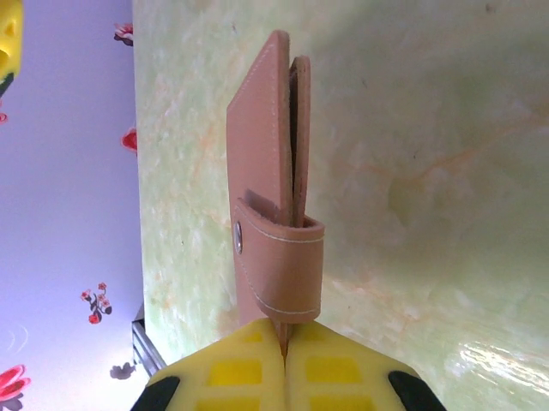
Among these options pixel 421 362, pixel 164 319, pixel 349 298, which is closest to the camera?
pixel 421 362

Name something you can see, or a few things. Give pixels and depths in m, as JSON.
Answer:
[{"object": "card holder", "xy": [274, 171], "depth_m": 0.085}]

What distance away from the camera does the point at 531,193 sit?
4.03 inches

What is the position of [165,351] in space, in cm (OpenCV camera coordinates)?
(-14.9, 19.4, 44.1)

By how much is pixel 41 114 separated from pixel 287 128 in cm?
55.8

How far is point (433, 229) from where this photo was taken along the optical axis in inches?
5.08

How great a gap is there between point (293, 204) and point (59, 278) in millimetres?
573

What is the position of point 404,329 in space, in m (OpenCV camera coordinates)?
(0.054, 0.053, 0.142)

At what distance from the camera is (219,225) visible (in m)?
0.28

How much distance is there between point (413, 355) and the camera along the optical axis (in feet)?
0.46

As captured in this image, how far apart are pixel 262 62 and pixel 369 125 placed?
78 mm

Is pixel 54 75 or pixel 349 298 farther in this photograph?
pixel 54 75

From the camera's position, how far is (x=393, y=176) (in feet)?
0.47

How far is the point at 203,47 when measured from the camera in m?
0.29

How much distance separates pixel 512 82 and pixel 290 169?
0.265 feet

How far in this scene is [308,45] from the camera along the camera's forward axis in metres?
0.18

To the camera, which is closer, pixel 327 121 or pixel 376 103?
pixel 376 103

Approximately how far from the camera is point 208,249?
1.002 ft
